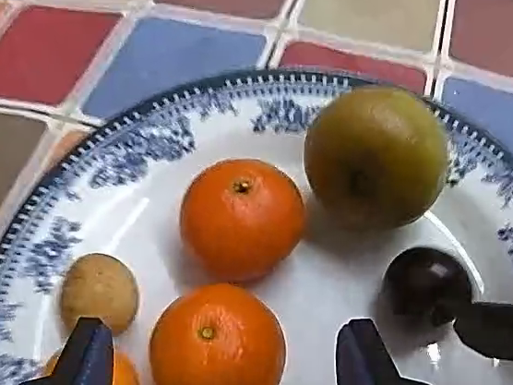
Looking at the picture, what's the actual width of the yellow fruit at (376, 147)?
Around 4.7 cm, I'd say.
